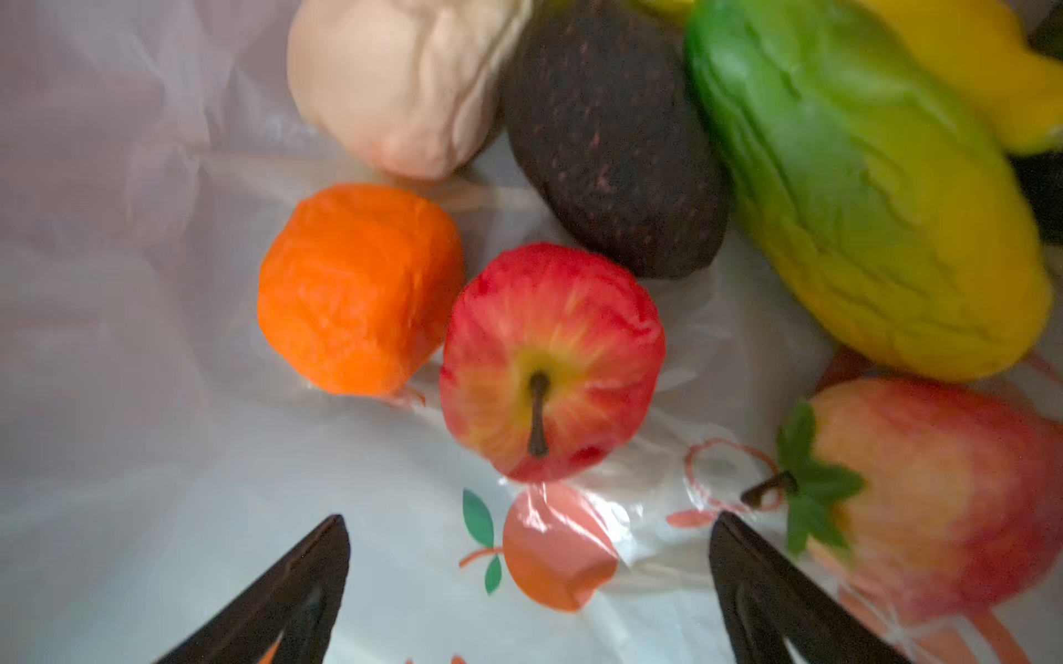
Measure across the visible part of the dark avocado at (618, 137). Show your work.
Real size ≈ 5.0 cm
Edges: (521, 170), (698, 111)
Apparent size = √((698 - 521)² + (170 - 111)²) = 187 px
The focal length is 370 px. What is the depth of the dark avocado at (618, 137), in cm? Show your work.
Distance = focal length · real size / apparent size = 370 · 5.0 / 187 = 9.9 cm
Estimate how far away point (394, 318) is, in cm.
10.4
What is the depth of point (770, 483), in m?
0.118
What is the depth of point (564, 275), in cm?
9.0
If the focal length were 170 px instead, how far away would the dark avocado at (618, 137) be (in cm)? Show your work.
Distance = focal length · real size / apparent size = 170 · 5.0 / 187 = 4.5 cm
